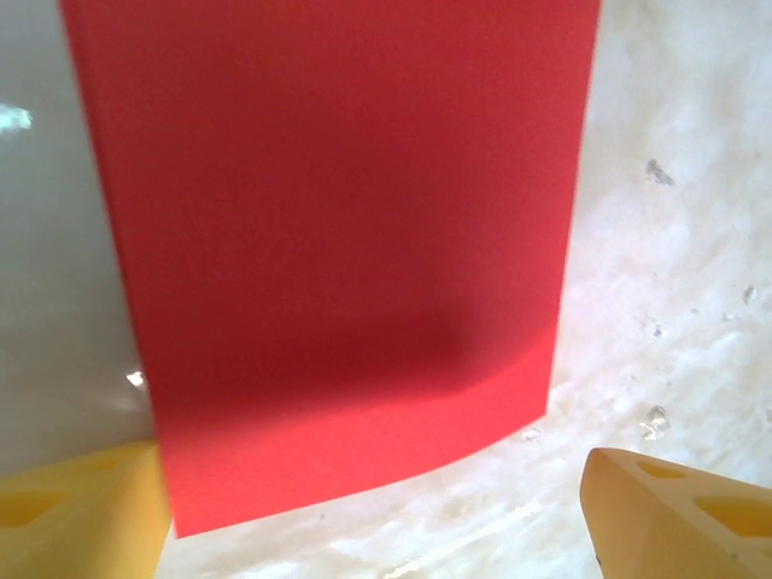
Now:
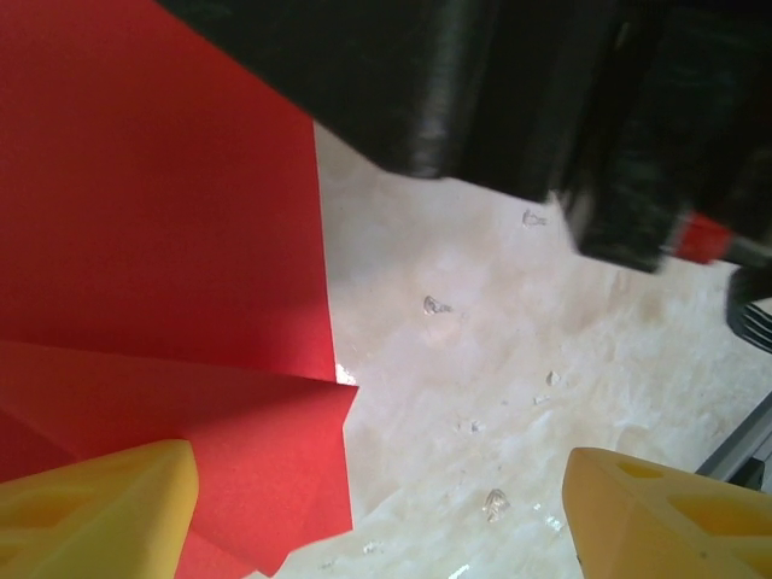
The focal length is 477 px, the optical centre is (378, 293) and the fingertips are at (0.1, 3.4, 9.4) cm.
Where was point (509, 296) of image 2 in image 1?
[737, 181]
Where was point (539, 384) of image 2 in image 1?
[735, 298]
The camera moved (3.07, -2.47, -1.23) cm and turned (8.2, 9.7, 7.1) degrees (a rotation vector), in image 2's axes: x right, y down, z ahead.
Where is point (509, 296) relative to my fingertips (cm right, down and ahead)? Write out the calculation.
Match in image 1: (737, 181)
Lens distortion: small
With the camera's turn undone = (737, 181) rotated by (-8.2, -9.7, -7.1) degrees = (607, 225)
Shift in x = 607 - 509 = 98 px
Pixels from centre = 607 - 378 = 229 px
Depth = (focal length × move right - pixels from centre × move ahead) / shift = (477 × 3.07 - 229 × (-1.23)) / 98 = (1464.39 - (-281.67)) / 98 = 1746.06 / 98 = 17.8 cm
Right of the camera = (x - centre x) × depth / focal length = (509 - 378) × 17.8 / 477 = 4.9 cm
Down from the camera = (y - centre y) × depth / focal length = (296 - 293) × 17.8 / 477 = 0.1 cm
Offset = (right, down, depth) - fingertips = (4.9, 0.1, 17.8) - (0.1, 3.4, 9.4) = (4.8, -3.3, 8.4) cm
If I closed now, would that point be between the fingertips? no
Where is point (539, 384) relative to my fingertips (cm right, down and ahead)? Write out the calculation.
Match in image 1: (735, 298)
Lens distortion: small
With the camera's turn undone = (735, 298) rotated by (-8.2, -9.7, -7.1) degrees = (626, 327)
Shift in x = 626 - 539 = 87 px
Pixels from centre = 626 - 378 = 248 px
Depth = (focal length × move right - pixels from centre × move ahead) / shift = (477 × 3.07 - 248 × (-1.23)) / 87 = (1464.39 - (-305.04)) / 87 = 1769.43 / 87 = 20.3 cm
Right of the camera = (x - centre x) × depth / focal length = (539 - 378) × 20.3 / 477 = 6.9 cm
Down from the camera = (y - centre y) × depth / focal length = (384 - 293) × 20.3 / 477 = 3.9 cm
Offset = (right, down, depth) - fingertips = (6.9, 3.9, 20.3) - (0.1, 3.4, 9.4) = (6.8, 0.5, 10.9) cm
If I closed now, would that point be between the fingertips? no
